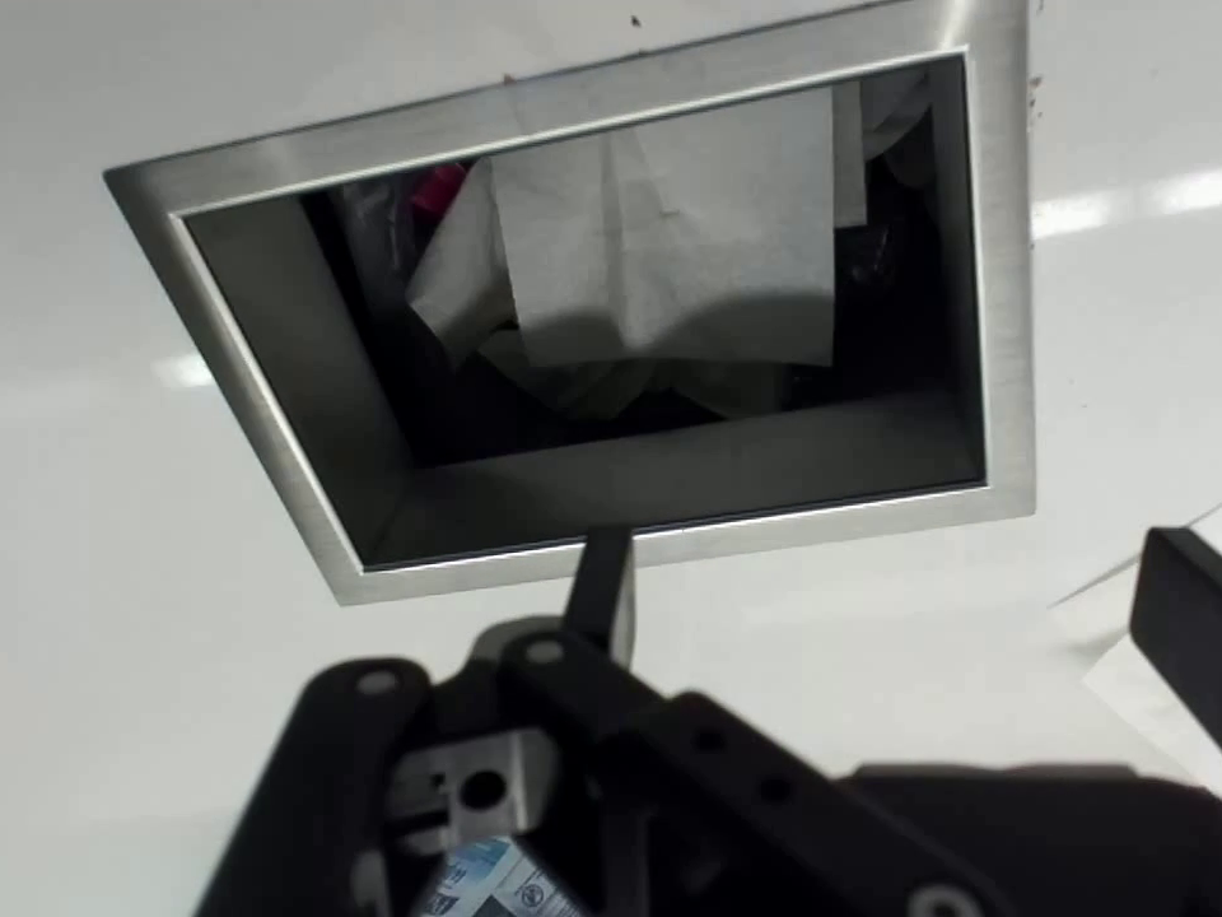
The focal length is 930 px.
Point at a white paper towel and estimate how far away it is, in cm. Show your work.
Position in the image: (668, 214)
Endpoints: (501, 228), (833, 226)
Size in the image = sqrt((833 - 501)^2 + (228 - 226)^2) = 332 px
Actual size ≈ 14.8 cm
Depth = focal length * actual size / size in the image = 930 * 14.8 / 332 = 41.5 cm
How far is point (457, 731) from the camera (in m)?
0.110
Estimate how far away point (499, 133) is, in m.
0.286
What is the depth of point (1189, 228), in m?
0.296
